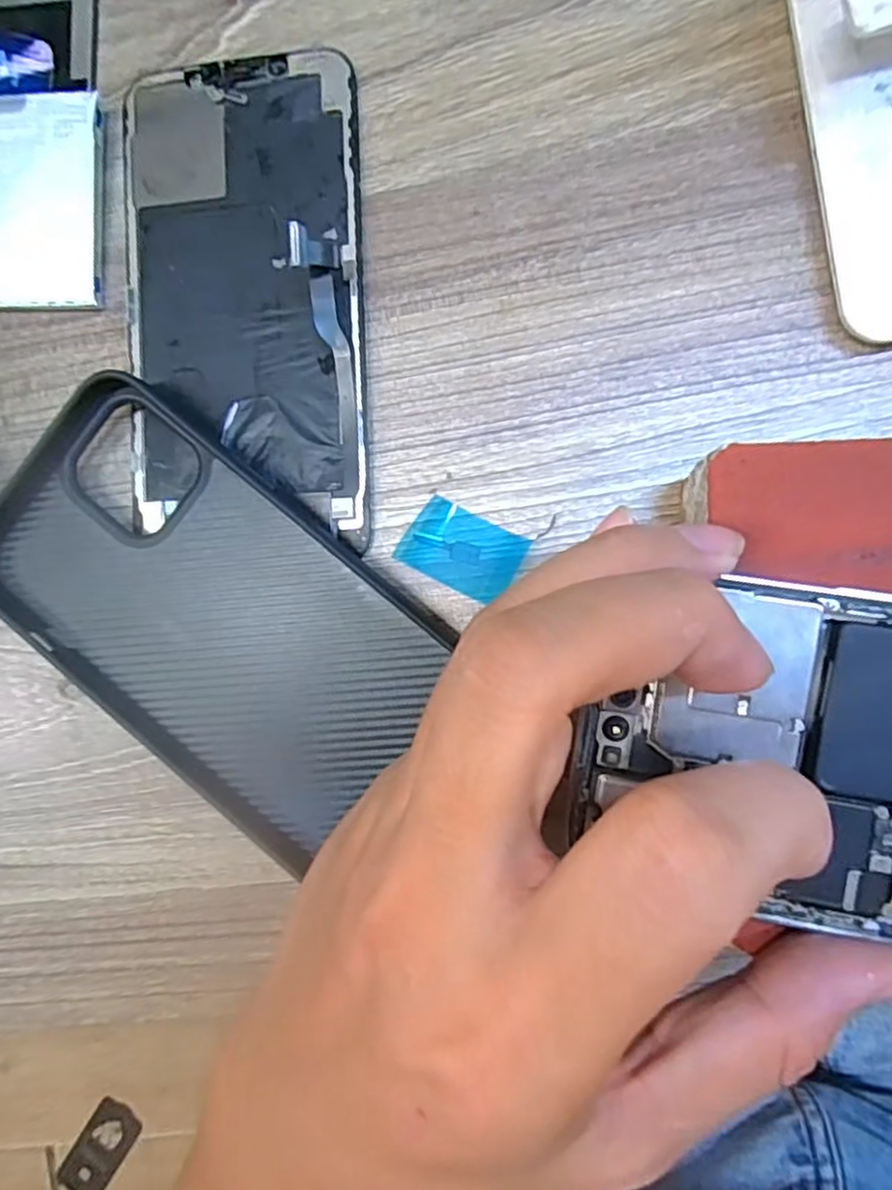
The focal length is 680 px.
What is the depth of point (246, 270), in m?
0.200
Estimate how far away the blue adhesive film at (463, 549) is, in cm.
20.1
